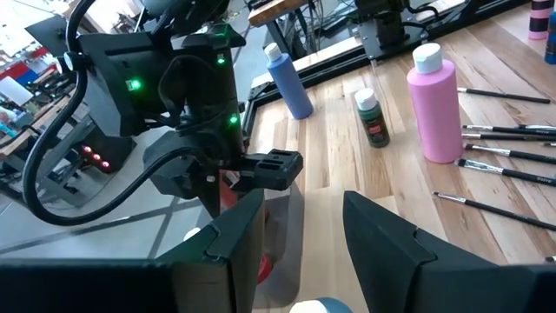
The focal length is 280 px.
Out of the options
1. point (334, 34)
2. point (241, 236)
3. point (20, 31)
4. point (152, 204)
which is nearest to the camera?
point (241, 236)

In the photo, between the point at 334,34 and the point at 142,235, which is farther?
the point at 334,34

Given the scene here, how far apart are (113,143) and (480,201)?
3.59 metres

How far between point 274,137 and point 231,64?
34.7 cm

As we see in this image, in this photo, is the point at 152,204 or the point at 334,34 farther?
the point at 334,34

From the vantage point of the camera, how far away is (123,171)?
10.116ft

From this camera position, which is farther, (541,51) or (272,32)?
(272,32)

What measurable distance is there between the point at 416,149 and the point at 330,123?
0.19 m

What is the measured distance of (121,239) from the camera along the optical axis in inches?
86.22

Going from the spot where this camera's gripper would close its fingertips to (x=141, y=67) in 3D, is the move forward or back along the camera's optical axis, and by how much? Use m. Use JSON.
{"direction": "forward", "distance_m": 0.110}

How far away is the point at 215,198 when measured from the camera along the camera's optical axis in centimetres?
28.9

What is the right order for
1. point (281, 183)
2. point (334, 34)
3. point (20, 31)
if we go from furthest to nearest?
point (20, 31)
point (334, 34)
point (281, 183)

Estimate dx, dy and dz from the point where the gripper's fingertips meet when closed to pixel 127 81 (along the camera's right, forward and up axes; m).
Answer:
(-0.127, 0.104, 0.079)

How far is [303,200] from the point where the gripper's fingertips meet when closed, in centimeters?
35.6

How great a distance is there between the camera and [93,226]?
2550 millimetres

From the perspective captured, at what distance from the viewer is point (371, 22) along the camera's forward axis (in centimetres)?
73.3

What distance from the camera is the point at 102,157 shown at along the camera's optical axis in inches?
120.41

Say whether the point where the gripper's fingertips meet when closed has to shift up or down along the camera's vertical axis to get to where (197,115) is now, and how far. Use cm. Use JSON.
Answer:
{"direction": "up", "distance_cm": 6.1}

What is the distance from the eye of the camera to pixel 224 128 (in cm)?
28.1

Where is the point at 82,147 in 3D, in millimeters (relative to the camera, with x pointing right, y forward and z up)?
(-2074, 2936, 122)

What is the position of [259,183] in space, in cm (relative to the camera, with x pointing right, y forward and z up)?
(-2.0, 27.6, -2.4)

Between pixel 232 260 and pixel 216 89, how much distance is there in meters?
0.23

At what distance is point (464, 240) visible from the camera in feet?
1.02

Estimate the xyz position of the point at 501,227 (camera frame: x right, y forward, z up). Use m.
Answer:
(0.240, 0.301, -0.074)

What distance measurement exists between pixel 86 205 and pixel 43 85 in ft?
5.19

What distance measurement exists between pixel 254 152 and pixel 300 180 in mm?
165

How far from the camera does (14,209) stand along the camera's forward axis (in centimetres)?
378.4
